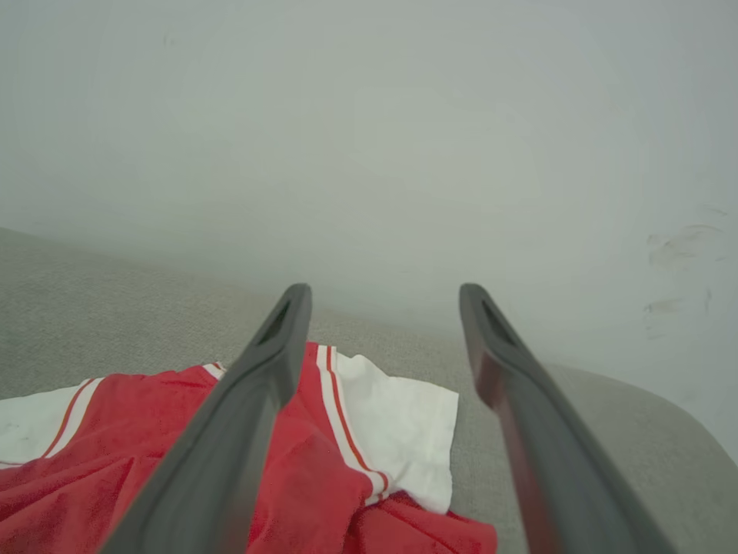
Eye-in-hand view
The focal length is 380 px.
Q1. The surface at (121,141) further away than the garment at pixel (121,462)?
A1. yes

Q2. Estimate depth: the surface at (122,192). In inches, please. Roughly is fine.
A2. around 25 inches

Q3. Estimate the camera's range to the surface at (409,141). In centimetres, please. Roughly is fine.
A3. around 49 centimetres

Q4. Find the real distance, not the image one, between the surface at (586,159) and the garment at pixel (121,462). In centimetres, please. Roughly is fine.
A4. around 53 centimetres

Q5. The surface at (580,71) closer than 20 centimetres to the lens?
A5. no

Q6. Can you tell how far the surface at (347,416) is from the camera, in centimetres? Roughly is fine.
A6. around 27 centimetres

